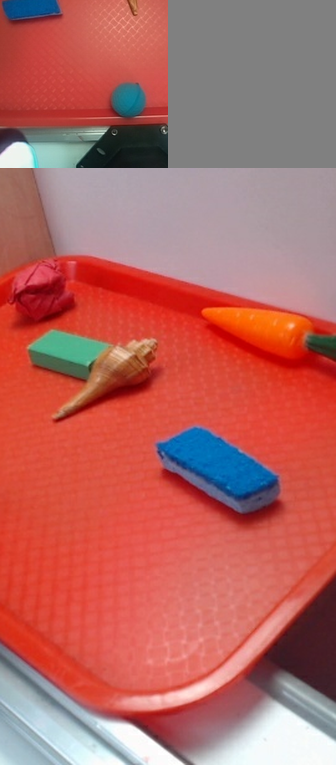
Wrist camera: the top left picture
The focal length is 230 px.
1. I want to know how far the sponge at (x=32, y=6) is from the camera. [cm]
27.6
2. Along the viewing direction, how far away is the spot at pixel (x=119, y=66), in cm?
28.2
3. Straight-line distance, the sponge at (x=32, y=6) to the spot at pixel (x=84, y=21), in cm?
6.4
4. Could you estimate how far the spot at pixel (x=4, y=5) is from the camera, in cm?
28.3
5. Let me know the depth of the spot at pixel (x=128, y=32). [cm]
27.9
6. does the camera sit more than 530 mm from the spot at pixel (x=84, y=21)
Nope
